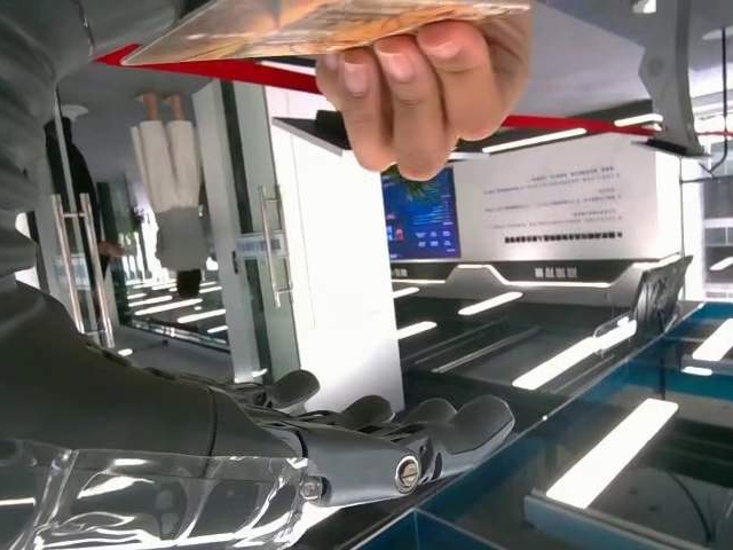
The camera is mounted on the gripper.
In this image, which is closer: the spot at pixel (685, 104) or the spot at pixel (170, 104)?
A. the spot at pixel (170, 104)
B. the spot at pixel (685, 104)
B
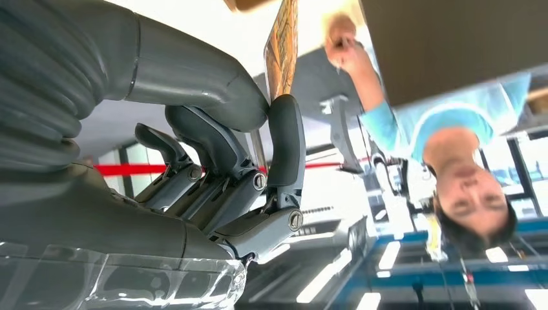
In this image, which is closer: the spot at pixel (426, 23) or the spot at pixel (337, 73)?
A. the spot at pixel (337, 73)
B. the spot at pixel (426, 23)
B
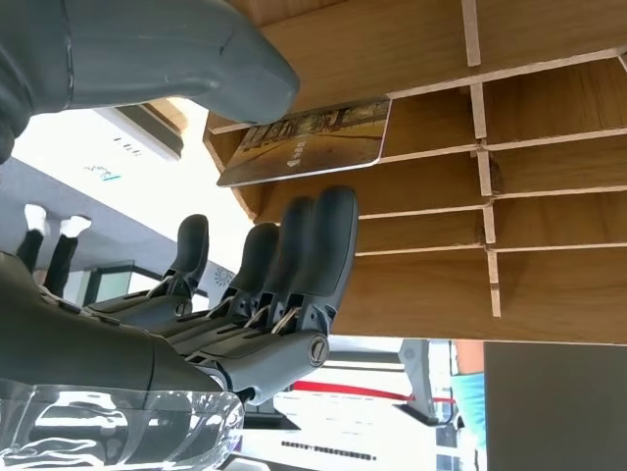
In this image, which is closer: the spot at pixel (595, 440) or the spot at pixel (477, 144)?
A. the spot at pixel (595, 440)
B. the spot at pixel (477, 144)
B
